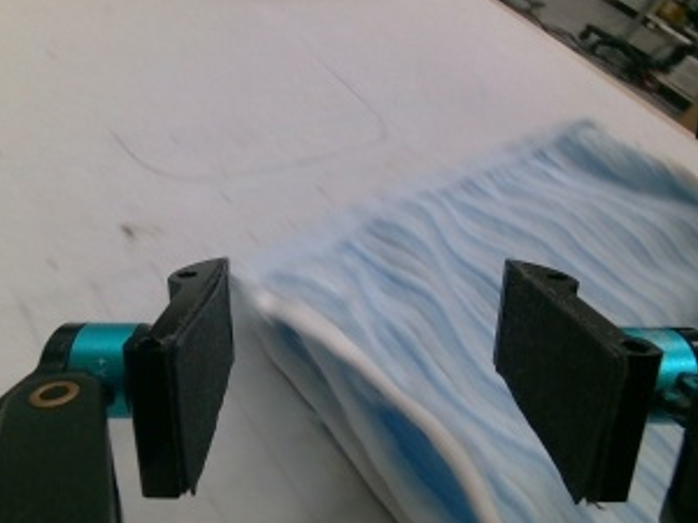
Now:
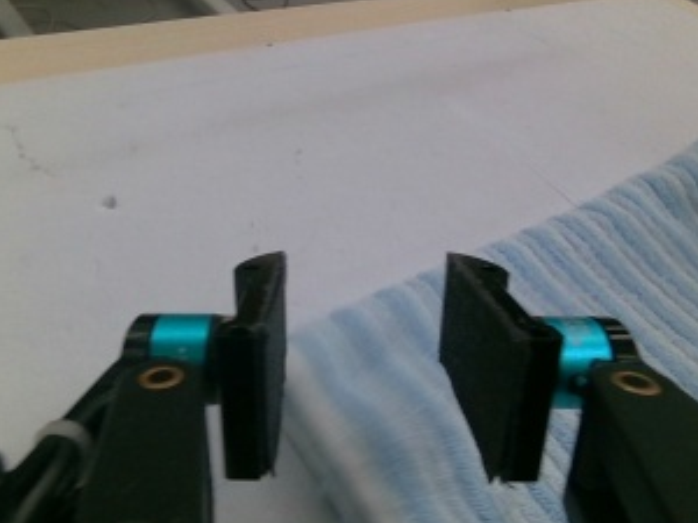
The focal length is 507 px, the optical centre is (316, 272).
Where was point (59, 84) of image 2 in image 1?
out of view
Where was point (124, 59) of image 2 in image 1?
out of view
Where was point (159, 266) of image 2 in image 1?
out of view
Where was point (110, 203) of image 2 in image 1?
out of view
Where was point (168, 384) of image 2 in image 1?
on the gripper
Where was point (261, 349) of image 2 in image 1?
on the gripper
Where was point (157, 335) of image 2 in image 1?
on the gripper
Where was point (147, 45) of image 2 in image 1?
out of view
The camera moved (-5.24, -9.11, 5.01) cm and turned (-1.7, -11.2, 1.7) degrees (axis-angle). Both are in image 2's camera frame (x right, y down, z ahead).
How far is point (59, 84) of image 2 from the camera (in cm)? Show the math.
In image 1: out of view, so can't triangulate
Depth by eye ≈ 23.5 cm
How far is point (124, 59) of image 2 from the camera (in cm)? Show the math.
In image 1: out of view, so can't triangulate
Depth by eye ≈ 26.4 cm
